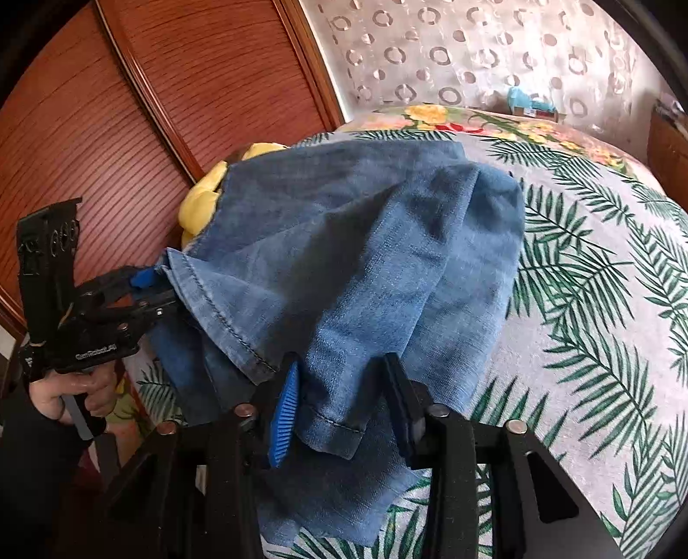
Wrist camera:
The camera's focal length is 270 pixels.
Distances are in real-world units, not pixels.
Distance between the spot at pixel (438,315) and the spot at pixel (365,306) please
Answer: ~4.1 centimetres
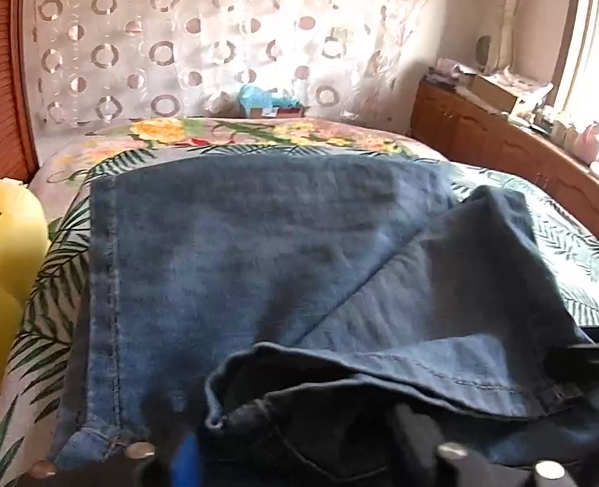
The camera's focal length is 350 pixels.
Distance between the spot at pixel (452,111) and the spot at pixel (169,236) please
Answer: ~201.7 centimetres
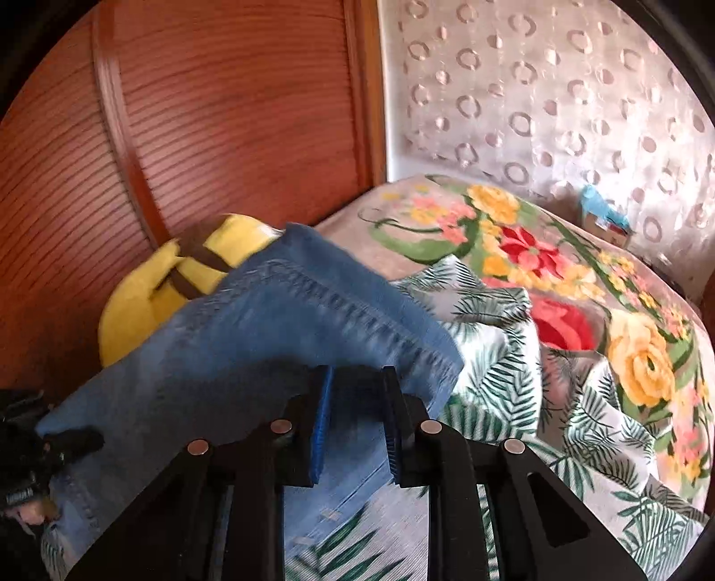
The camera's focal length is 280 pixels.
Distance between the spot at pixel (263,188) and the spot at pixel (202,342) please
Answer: ~51.4 centimetres
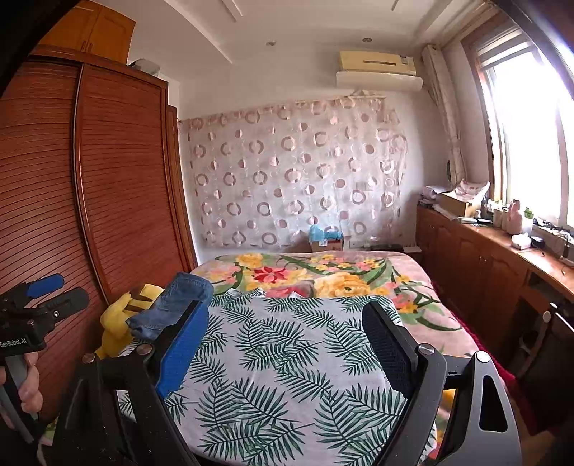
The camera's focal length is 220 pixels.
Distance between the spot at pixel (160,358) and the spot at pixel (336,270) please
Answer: ~127.8 centimetres
